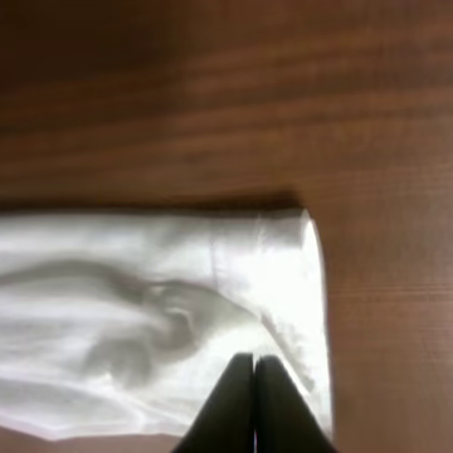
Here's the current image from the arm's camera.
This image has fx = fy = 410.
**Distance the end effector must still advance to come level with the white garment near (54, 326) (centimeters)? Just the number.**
10.0

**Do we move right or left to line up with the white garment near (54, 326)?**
left

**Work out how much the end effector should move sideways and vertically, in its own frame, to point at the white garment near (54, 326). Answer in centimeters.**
left 10.6, down 6.7

